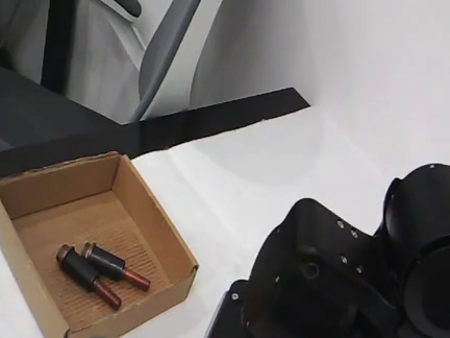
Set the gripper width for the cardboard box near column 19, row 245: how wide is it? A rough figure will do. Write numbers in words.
One hundred thirty-seven millimetres
